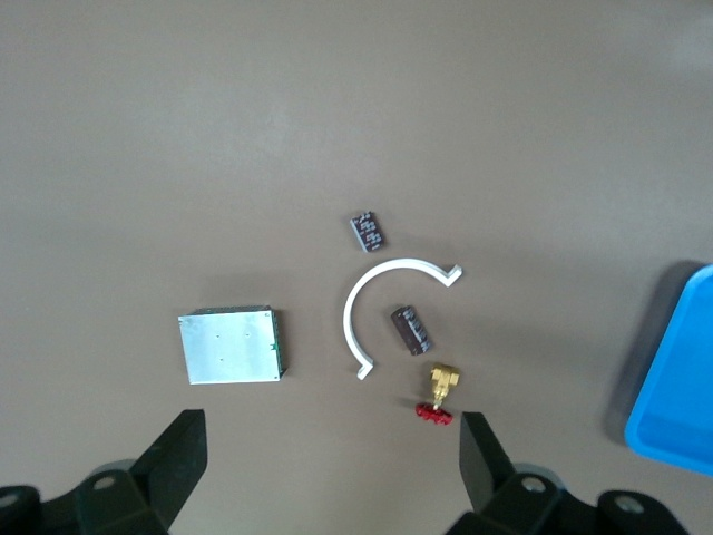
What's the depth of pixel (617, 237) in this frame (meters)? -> 0.546 meters
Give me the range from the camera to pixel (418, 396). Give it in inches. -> 23.9 inches
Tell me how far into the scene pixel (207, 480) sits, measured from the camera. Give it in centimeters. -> 66.3 centimeters
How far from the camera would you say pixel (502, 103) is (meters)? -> 0.530 meters
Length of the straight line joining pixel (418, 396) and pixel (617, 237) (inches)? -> 13.2 inches
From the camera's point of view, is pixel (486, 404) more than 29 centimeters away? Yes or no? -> Yes
